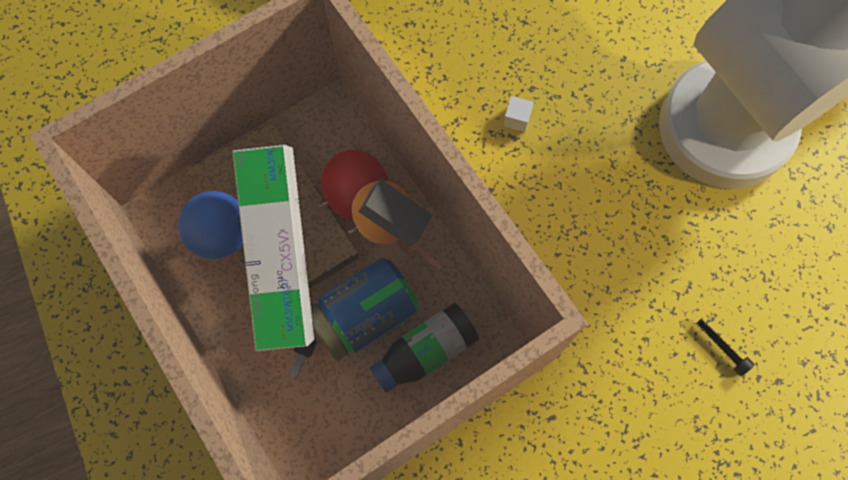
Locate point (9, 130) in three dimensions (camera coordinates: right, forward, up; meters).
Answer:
(-0.456, 0.882, 0.120)

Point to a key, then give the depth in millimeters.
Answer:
(302, 356), 798 millimeters

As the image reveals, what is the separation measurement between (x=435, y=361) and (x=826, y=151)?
487 millimetres

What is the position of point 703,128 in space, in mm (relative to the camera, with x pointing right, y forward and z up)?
(291, 834, 116)

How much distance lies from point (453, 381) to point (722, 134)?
0.369m

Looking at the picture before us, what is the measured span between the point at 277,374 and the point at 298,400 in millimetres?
34

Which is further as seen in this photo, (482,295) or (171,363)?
(482,295)

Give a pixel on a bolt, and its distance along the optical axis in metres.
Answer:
[728,350], 0.790 metres

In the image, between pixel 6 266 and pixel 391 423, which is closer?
pixel 391 423

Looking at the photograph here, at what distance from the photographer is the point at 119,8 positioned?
93.0 cm

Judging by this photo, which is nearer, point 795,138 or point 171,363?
point 171,363

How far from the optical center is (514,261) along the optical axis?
677mm

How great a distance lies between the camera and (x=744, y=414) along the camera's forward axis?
0.784 meters

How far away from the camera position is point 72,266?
0.834 meters

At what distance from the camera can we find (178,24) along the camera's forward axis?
923 millimetres

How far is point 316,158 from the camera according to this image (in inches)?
34.13

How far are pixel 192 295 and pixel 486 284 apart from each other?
301 mm

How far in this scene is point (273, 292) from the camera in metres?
0.714

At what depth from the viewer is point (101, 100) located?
703 millimetres
